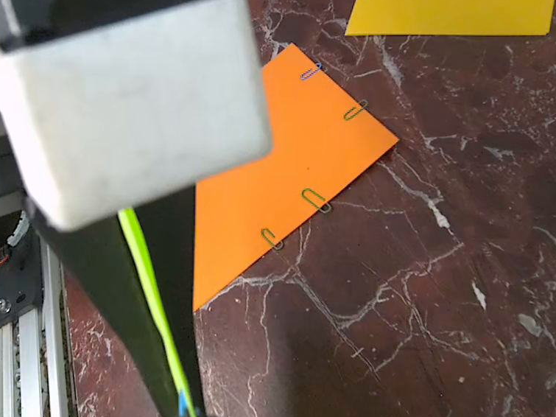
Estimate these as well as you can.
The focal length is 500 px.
Which is closer to where the photo was taken from, the orange document at (286, 176) or point (299, 12)?
Options: the orange document at (286, 176) | point (299, 12)
the orange document at (286, 176)

Which of point (451, 59) and point (547, 189) is the camera farther from?
Options: point (451, 59) | point (547, 189)
point (451, 59)

Figure out whether point (287, 272) or point (470, 382) is nearer the camera.
Options: point (470, 382) | point (287, 272)
point (470, 382)

